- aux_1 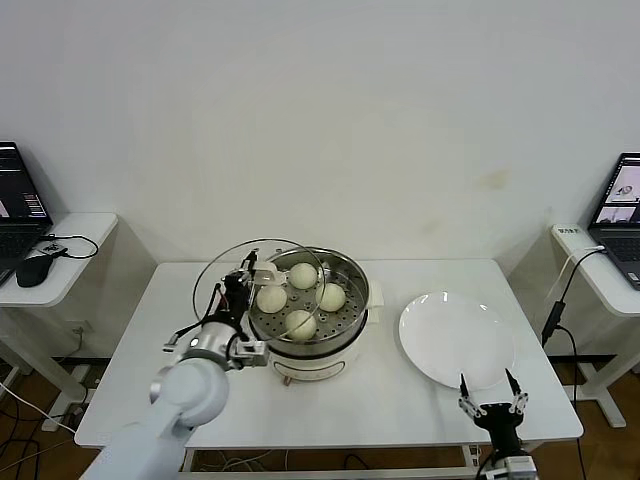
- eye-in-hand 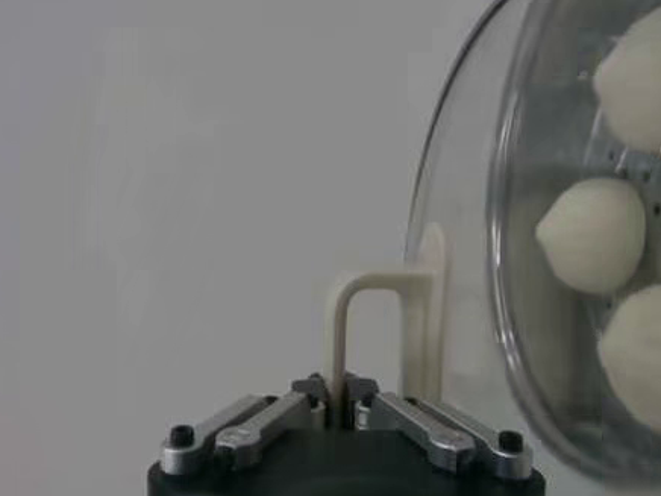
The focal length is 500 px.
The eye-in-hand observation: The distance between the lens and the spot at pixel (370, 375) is 56.8 cm.
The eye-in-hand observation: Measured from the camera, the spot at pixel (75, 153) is 59.9 cm away.
